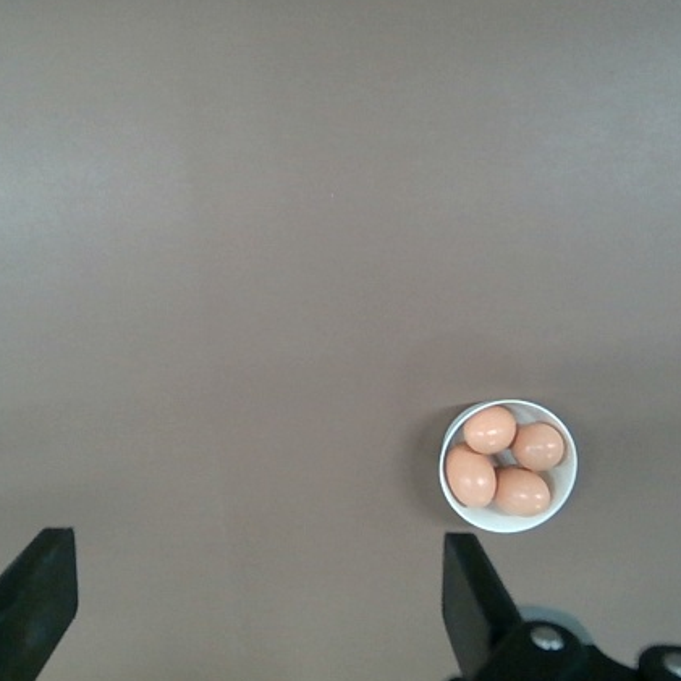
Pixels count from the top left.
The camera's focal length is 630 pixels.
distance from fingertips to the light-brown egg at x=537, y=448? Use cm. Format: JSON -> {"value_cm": 42.7}
